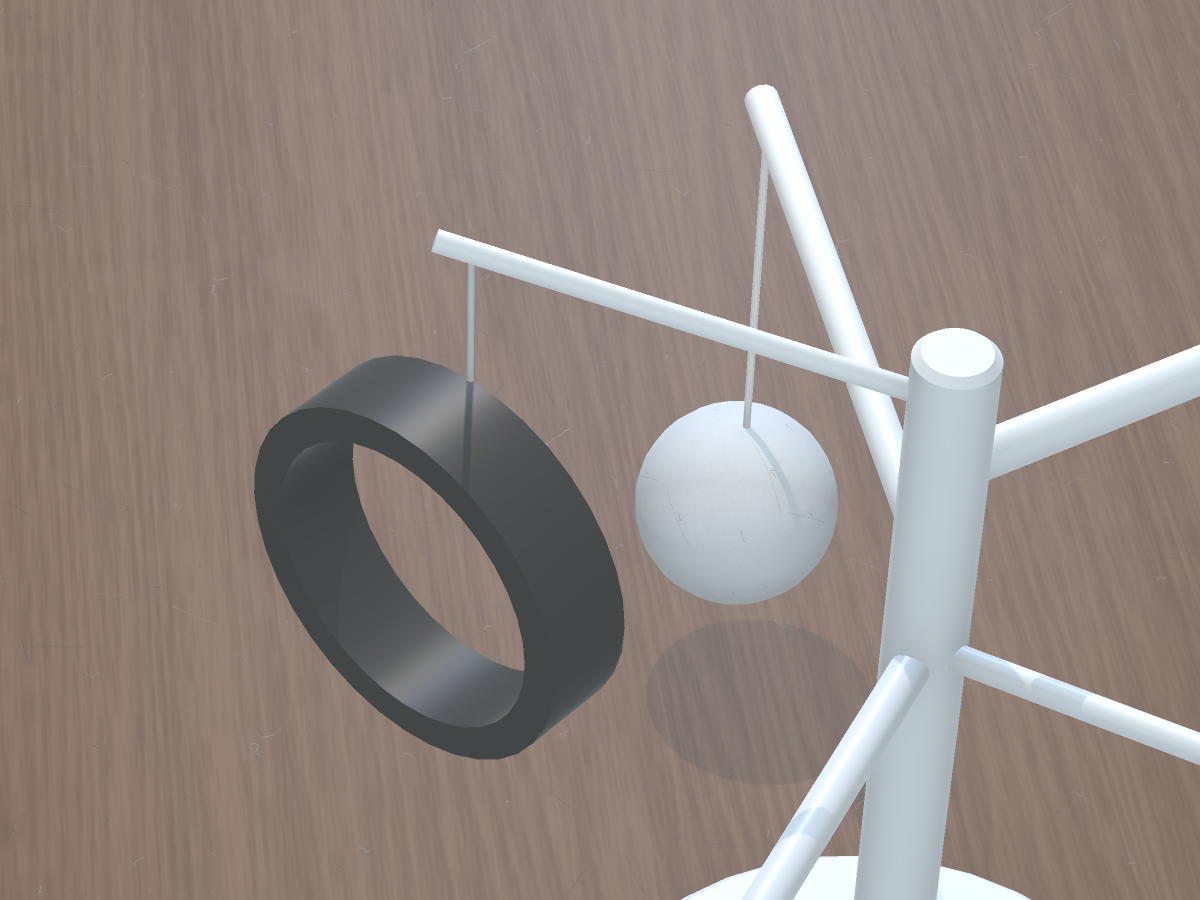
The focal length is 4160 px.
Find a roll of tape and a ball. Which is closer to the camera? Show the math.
Roll of tape: pixel (499, 510), depth ≈ 91.1 cm
Ball: pixel (736, 503), depth ≈ 113.2 cm
Depths: 91.1 < 113.2
Answer: roll of tape
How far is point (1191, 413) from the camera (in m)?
1.291
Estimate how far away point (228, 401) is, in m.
1.282
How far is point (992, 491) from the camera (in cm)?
126.2
